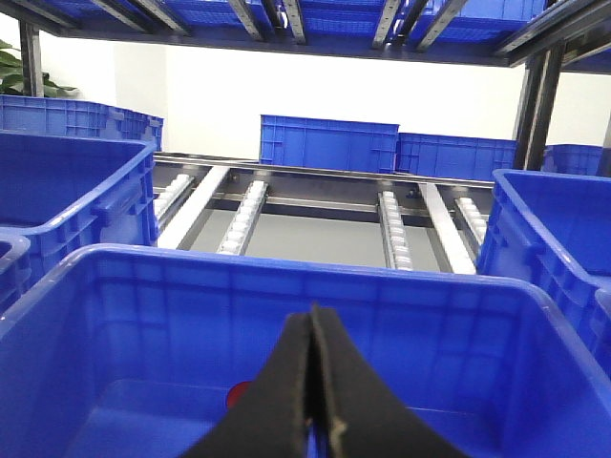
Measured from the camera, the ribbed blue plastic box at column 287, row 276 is 42.6 cm away.
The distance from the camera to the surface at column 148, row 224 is 72.7 cm.
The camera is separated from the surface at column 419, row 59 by 176.5 cm.
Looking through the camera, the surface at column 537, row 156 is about 165.6 cm away.
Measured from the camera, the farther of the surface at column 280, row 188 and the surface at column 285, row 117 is the surface at column 285, row 117.
